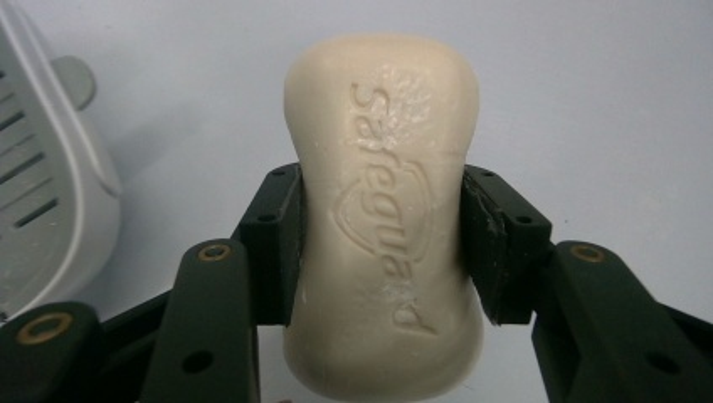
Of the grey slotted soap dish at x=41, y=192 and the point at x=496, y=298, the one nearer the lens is the point at x=496, y=298.
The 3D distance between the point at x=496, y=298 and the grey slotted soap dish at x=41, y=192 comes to fourteen centimetres.
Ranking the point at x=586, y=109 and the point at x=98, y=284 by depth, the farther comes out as the point at x=586, y=109.
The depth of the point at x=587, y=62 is twenty-one centimetres.
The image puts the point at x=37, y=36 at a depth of sixteen centimetres.
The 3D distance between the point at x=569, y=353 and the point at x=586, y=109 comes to eighteen centimetres.
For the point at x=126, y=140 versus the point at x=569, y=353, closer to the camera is the point at x=569, y=353.
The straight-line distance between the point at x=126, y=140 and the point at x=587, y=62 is twenty-five centimetres.
